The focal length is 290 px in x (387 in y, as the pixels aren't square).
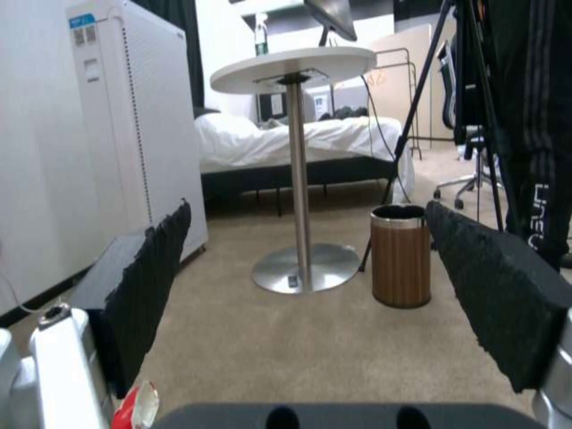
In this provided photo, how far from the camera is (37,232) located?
1.420 metres

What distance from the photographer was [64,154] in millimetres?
1576

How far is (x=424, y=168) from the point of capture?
381.3cm

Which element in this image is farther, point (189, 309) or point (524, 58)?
point (189, 309)

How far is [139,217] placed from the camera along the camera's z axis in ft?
4.513

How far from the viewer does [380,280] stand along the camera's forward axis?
1117mm

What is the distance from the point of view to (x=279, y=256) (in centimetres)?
165.0

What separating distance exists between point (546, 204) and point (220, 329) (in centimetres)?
112.8

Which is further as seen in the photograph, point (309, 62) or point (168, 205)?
point (168, 205)

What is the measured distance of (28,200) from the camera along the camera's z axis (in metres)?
1.385

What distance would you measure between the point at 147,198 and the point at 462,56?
4.542 ft

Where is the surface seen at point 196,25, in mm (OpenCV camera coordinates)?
(-1065, -1678, 3383)

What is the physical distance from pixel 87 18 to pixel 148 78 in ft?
0.947

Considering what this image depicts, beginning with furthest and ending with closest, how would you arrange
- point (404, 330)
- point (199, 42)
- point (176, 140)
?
point (199, 42)
point (176, 140)
point (404, 330)

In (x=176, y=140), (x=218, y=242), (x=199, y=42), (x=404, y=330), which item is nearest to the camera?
(x=404, y=330)

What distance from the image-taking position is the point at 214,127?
2497 mm

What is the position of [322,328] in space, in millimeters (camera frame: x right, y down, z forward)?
(126, 302, 1028)

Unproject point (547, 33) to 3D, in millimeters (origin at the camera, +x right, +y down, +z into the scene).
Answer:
(735, -386, 808)

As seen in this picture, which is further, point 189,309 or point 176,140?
point 176,140

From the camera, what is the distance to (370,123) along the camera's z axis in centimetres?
224.9

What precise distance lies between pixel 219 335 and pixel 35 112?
1299 mm

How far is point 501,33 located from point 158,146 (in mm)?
1444

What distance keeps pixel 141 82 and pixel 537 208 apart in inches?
62.89
